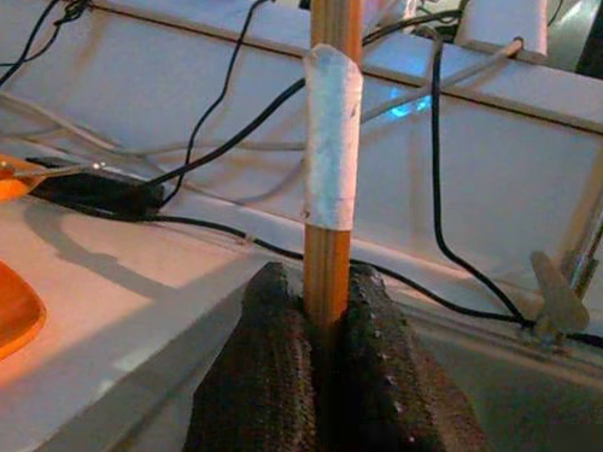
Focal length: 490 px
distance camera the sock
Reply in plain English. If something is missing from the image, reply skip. skip
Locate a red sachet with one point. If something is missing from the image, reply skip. skip
